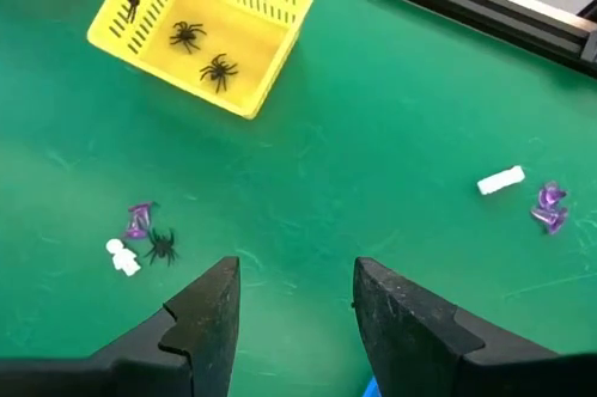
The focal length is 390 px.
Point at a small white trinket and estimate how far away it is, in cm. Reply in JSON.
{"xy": [123, 257], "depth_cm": 33.8}
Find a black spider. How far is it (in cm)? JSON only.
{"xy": [217, 69], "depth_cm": 34.4}
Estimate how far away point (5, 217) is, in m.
0.36
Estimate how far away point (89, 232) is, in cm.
34.8
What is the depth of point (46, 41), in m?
0.38
